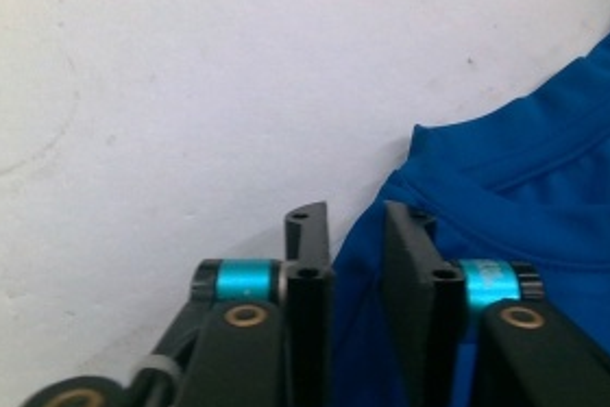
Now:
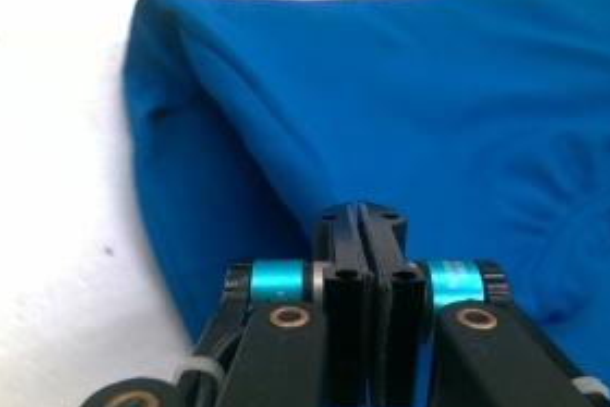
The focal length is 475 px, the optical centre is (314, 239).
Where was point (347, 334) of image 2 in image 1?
on the gripper
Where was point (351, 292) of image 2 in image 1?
on the gripper
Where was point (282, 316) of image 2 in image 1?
on the gripper
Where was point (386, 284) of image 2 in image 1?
on the gripper
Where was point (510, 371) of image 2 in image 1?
on the gripper
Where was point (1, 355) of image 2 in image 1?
out of view
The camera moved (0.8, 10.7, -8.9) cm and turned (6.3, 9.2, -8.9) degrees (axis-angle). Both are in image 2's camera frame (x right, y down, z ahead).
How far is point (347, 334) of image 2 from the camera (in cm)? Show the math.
Same point in image 1: it moves with the camera, so can't triangulate
Estimated depth ≈ 8.6 cm
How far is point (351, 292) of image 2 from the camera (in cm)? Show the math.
Same point in image 1: it moves with the camera, so can't triangulate
Estimated depth ≈ 8.4 cm
